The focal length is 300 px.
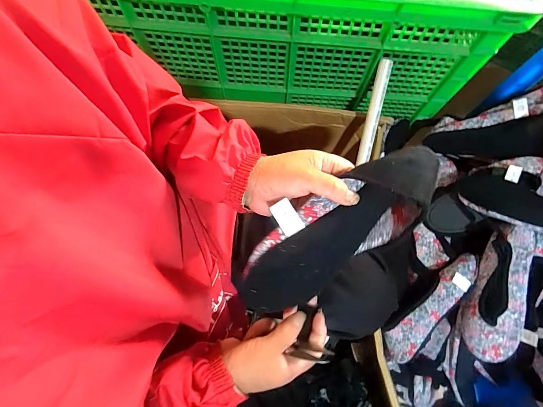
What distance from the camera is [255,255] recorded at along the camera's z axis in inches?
12.08

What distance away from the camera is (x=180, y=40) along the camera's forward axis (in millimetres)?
561

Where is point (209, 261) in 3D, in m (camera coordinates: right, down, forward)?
(-0.085, 0.079, 0.415)

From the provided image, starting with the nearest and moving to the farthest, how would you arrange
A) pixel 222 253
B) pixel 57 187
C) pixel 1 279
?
pixel 1 279, pixel 57 187, pixel 222 253

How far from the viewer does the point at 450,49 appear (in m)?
0.528

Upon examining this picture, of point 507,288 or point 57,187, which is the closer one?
point 57,187

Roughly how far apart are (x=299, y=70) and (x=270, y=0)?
0.538ft

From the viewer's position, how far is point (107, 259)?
0.860 feet

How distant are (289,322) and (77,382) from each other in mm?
198

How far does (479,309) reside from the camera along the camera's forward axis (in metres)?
0.557

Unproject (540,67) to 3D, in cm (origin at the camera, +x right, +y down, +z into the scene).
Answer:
(51.0, -25.8, 56.2)

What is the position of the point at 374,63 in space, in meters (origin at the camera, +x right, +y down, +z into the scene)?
(0.195, -0.264, 0.565)

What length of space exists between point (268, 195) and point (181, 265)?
15.6 cm

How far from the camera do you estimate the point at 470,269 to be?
0.571 metres

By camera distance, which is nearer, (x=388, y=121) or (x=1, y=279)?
(x=1, y=279)

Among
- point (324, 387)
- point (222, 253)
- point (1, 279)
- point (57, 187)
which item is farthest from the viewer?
point (324, 387)

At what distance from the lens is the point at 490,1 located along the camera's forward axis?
16.93 inches

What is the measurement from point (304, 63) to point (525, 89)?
454 millimetres

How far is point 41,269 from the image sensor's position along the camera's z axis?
21.5 cm

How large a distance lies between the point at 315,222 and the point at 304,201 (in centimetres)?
2.4

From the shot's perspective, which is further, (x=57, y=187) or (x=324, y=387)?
(x=324, y=387)

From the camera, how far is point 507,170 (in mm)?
575

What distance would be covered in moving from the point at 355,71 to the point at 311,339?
0.501m
